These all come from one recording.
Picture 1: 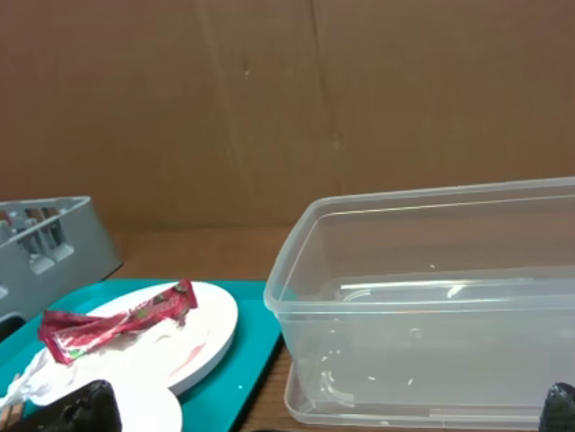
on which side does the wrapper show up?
left
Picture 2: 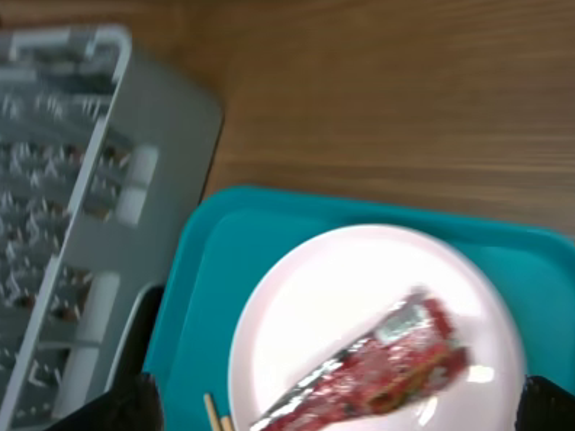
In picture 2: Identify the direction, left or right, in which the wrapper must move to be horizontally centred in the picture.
left
